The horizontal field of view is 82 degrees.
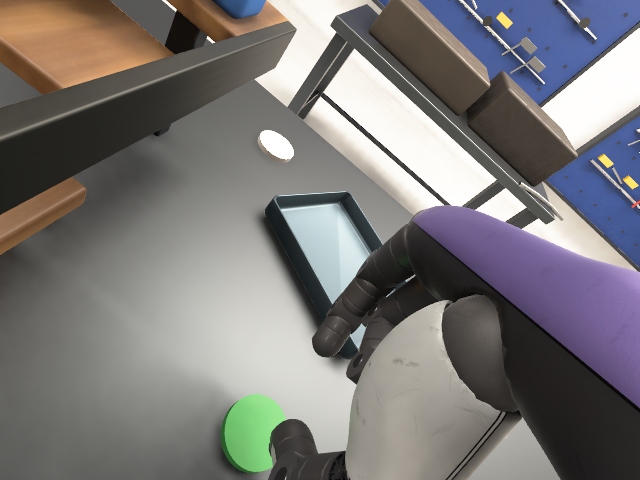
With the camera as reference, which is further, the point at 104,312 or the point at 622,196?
the point at 622,196

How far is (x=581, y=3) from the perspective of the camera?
2657 millimetres

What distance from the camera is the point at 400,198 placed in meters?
2.46

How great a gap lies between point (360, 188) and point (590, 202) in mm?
3713

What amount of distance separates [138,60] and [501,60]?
11.271ft

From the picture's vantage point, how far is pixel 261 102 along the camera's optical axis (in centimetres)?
63.2

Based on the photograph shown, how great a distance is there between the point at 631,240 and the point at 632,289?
449.9cm

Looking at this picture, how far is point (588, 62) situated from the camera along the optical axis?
2.84 m

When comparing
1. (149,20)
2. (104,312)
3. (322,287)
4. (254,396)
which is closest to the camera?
(104,312)

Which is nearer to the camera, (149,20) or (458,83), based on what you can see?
(149,20)

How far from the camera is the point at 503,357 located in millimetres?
108

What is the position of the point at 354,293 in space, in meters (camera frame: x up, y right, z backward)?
(-0.042, 0.027, -0.287)

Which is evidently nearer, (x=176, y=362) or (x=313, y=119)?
(x=176, y=362)

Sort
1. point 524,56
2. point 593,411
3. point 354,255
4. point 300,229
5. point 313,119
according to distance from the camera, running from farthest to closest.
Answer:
point 524,56
point 313,119
point 354,255
point 300,229
point 593,411

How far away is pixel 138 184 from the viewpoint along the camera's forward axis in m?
0.39

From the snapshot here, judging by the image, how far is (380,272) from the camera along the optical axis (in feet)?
0.85

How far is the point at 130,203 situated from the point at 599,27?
3591 mm

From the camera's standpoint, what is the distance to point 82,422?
0.839ft

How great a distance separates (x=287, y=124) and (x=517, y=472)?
62.2 cm

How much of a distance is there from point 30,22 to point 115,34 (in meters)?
0.06

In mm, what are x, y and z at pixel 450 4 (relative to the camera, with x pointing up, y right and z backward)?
(1864, 1033, -2891)

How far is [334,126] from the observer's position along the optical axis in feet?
8.18

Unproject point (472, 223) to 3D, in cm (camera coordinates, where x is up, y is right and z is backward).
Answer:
(0.7, 6.6, -15.9)
